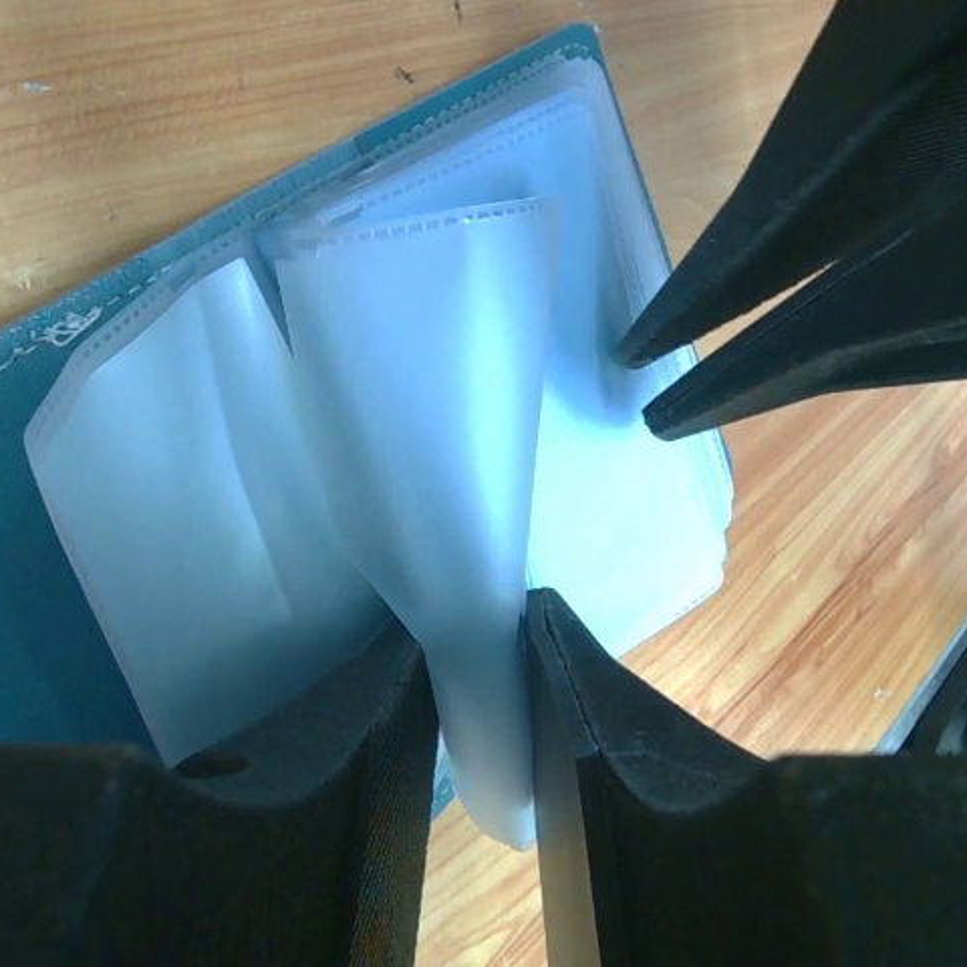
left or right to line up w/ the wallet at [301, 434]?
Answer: Hmm, left.
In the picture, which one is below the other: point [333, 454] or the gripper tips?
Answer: The gripper tips appear below point [333, 454] in the picture.
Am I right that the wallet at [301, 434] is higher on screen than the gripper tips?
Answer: Yes.
